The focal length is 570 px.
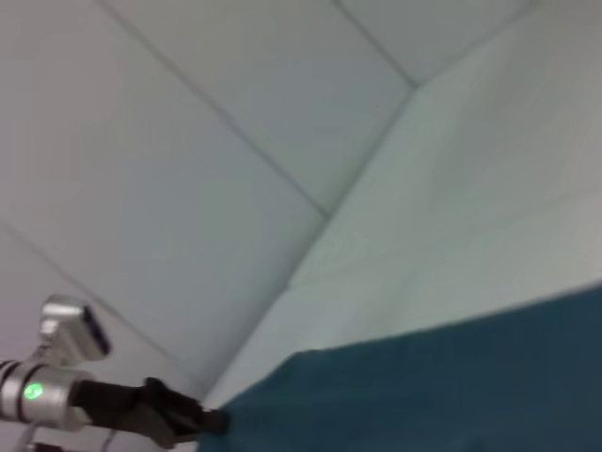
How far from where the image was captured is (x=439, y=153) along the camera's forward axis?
0.97 m

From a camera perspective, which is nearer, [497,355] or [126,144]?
[497,355]

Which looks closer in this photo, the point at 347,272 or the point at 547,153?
the point at 547,153

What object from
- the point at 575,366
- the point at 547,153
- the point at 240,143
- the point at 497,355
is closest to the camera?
the point at 575,366

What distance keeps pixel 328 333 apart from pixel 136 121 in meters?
0.52

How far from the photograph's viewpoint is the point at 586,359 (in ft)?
1.25

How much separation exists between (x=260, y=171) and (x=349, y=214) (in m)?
0.20

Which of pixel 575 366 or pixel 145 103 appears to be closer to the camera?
pixel 575 366

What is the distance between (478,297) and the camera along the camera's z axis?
0.55 metres

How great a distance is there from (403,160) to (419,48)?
28.6 cm

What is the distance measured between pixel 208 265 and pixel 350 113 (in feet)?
1.46

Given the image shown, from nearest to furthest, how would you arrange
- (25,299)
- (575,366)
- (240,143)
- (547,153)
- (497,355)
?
1. (575,366)
2. (497,355)
3. (547,153)
4. (25,299)
5. (240,143)

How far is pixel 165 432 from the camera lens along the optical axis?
0.57m

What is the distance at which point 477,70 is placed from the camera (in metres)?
1.14

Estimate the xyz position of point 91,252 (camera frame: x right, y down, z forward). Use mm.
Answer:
(-350, 40, 934)

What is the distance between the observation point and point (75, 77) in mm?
978

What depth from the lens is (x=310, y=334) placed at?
81.0 cm

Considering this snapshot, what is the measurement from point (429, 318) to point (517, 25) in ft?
2.39

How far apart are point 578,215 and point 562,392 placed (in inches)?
7.91

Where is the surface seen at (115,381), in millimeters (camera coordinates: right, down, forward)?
(-303, 243, 911)

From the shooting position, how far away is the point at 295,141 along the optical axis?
1.12m

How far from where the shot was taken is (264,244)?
41.53 inches

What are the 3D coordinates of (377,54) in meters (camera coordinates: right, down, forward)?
(0.156, -0.381, 1.254)
